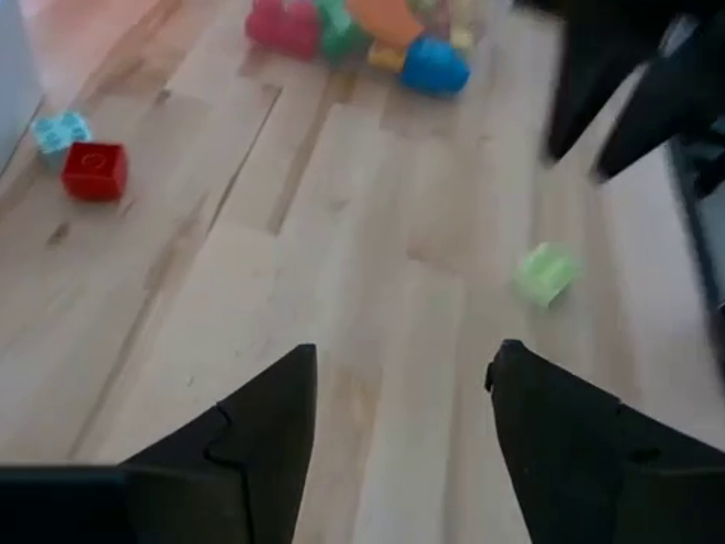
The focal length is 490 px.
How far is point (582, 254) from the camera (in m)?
0.375
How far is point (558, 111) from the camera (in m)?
0.245
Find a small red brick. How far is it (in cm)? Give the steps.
Pixel: (94, 168)
Opposite edges: (95, 142), (95, 200)
Apparent span = 200 - 142 = 58 px
Real span ≈ 3.8 cm
Depth = focal length · real span / apparent span = 490 · 3.8 / 58 = 32.1 cm
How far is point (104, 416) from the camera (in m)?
0.249
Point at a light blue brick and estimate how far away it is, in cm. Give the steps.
Pixel: (64, 129)
Opposite edges: (41, 151), (80, 114)
Apparent span = √((80 - 41)² + (151 - 114)²) = 54 px
Real span ≈ 3.6 cm
Depth = focal length · real span / apparent span = 490 · 3.6 / 54 = 32.7 cm
